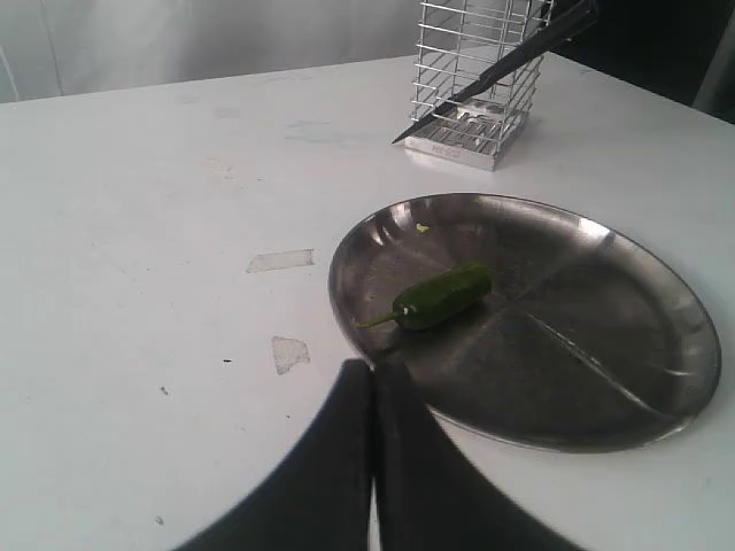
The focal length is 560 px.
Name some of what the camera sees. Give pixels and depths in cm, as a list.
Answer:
- plate [596, 343]: 36.5 cm
- pepper [441, 295]: 35.8 cm

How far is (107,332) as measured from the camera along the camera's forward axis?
343 mm

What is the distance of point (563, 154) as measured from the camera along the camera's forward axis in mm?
629

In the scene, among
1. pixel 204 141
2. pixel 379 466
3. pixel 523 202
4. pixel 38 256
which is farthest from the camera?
pixel 204 141

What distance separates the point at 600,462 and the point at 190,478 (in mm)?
204

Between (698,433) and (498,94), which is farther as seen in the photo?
(498,94)

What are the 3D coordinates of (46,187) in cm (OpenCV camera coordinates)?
(-26.8, -5.2, 47.8)

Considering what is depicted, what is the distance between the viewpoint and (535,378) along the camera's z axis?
1.104ft

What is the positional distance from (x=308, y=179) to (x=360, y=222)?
0.09 m

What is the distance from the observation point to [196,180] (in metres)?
0.51

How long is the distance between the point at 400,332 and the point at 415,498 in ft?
0.95

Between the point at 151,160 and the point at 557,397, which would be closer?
the point at 557,397

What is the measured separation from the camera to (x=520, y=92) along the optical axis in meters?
0.72

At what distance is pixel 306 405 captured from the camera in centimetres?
30.7

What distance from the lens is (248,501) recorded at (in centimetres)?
6.9

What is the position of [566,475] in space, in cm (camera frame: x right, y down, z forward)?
(10.0, 11.3, 28.4)

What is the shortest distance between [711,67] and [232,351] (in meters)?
2.24

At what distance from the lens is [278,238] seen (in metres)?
0.44
